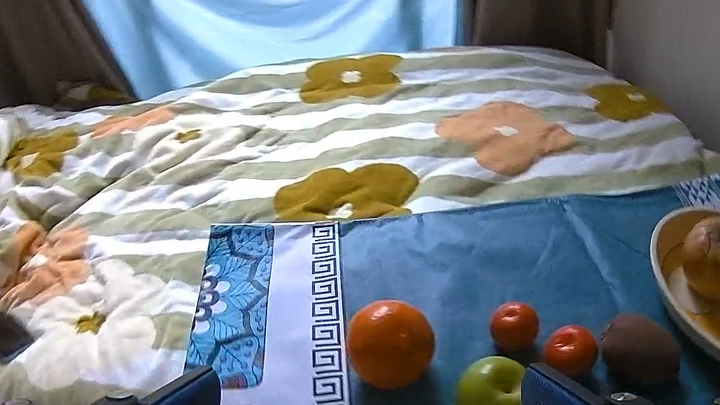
Measuring horizontal pixel position from the image's left edge, is the large orange near <390, 339> farther from that edge than the dark phone near <2, 330>?
yes
Would sliding the dark phone near <2, 330> rightward in the image start closing the horizontal gap to the large orange near <390, 339>?
yes
If a function returns true when its first argument is nearer the camera, does `check(the large orange near <390, 339>, the dark phone near <2, 330>)` return true?
yes
